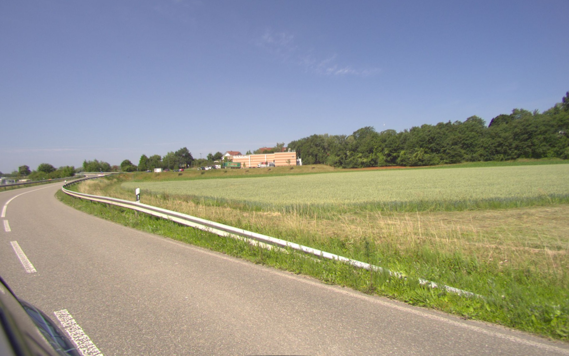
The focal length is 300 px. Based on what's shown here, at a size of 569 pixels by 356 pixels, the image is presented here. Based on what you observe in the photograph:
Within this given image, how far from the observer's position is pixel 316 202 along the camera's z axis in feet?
56.4

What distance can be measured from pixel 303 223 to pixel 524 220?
9.81 m

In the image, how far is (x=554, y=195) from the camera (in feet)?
57.0

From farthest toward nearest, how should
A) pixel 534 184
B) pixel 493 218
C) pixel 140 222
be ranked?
pixel 534 184, pixel 493 218, pixel 140 222

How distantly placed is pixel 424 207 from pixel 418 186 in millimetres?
9639

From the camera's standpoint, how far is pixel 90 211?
15.0m

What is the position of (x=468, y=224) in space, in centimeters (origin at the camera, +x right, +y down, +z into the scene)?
(802, 194, 1256)

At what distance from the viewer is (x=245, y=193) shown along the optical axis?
27027 millimetres

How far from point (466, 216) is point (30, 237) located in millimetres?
17642

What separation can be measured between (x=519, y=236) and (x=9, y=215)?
21.2 metres

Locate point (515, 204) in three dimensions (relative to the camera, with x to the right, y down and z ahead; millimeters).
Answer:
(13495, 1552, 16969)

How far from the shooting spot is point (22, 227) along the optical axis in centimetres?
1017

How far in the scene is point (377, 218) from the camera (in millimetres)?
14195

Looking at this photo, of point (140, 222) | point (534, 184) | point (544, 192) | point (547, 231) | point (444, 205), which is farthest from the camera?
point (534, 184)

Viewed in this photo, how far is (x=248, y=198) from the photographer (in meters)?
22.0

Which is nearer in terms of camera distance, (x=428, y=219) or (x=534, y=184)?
(x=428, y=219)

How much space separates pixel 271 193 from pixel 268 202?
699 centimetres

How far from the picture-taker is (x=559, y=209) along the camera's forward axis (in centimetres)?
1452

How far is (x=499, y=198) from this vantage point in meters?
17.1

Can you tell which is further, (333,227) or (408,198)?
(408,198)

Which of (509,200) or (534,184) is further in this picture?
(534,184)

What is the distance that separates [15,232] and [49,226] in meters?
1.23

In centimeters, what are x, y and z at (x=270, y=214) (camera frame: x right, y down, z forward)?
(-55, 207, 1685)
